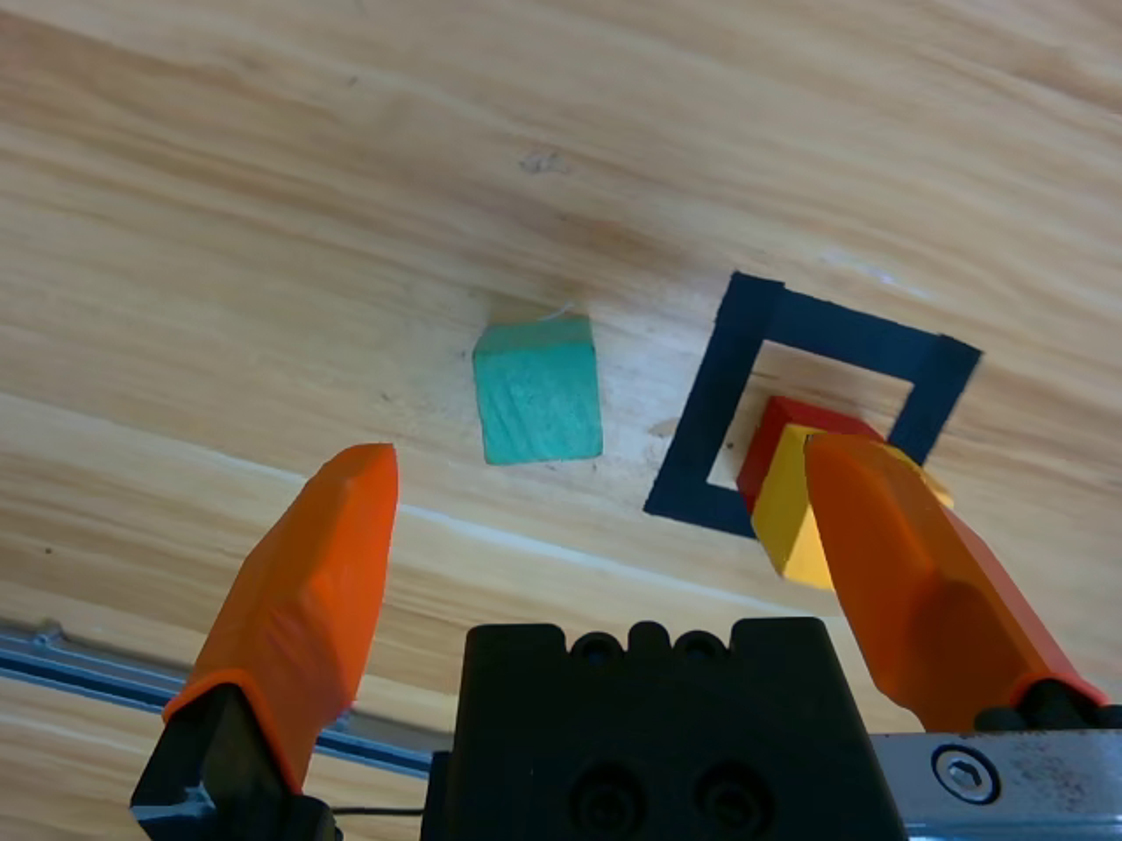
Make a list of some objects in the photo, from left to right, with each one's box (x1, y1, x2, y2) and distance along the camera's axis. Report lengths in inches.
1. green wooden block: [473, 317, 603, 464]; 8.9 in
2. red block: [736, 396, 884, 512]; 10.1 in
3. yellow block: [752, 424, 952, 589]; 8.3 in

